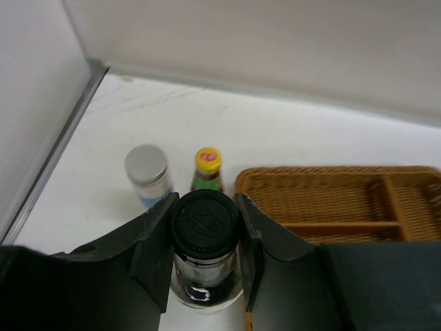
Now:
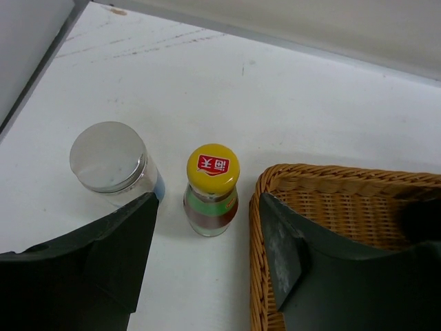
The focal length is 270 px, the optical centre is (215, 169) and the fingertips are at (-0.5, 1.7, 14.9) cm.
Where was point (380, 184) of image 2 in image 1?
[316, 176]
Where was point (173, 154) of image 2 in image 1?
[178, 169]
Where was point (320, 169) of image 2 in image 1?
[275, 169]
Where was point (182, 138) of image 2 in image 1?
[184, 159]
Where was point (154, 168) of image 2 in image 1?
[170, 175]
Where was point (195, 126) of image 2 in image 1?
[191, 151]
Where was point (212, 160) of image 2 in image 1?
[208, 154]
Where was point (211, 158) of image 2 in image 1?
[207, 154]
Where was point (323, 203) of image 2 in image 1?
[283, 194]
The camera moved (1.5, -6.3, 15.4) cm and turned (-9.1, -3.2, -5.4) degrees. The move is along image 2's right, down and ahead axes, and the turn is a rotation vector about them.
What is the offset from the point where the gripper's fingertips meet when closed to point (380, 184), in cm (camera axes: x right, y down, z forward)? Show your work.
Match in image 1: (316, 176)
Lens distortion: small
Corrected for the turn = (316, 176) rotated by (9.1, 3.2, 5.4) degrees = (335, 143)
Parallax in x = 335 - 380 = -45 px
Pixels from centre = 335 - 215 = 120 px
Depth = (focal length * move right - pixels from centre * move ahead) / parallax = (270 * 1.5 - 120 * 15.4) / (-45) = (405 - 1848) / (-45) = -1443 / (-45) = 32.1 cm
Right of the camera: about 19.9 cm
Down from the camera: about 1.8 cm
From the fingertips = (right, down, depth) - fingertips = (19.9, 1.8, 32.1) - (-0.5, 1.7, 14.9) = (20.4, 0.1, 17.2) cm
Between the fingers? no
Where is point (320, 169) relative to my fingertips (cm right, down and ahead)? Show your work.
Match in image 1: (275, 169)
Lens distortion: small
Corrected for the turn = (275, 169) rotated by (9.1, 3.2, 5.4) degrees = (294, 132)
Parallax in y = 132 - 169 = -37 px
Pixels from centre = 132 - 169 = -37 px
Depth = (focal length * move down - pixels from centre * move ahead) / parallax = (270 * (-6.3) - (-37) * 15.4) / (-37) = (-1701 - (-569.8)) / (-37) = -1131.2 / (-37) = 30.6 cm
Right of the camera = (x - centre x) * depth / focal length = (320 - 215) * 30.6 / 270 = 11.9 cm
Down from the camera = (y - centre y) * depth / focal length = (169 - 169) * 30.6 / 270 = 0.0 cm
From the fingertips = (right, down, depth) - fingertips = (11.9, 0.0, 30.6) - (-0.5, 1.7, 14.9) = (12.4, -1.7, 15.7) cm
Between the fingers? no
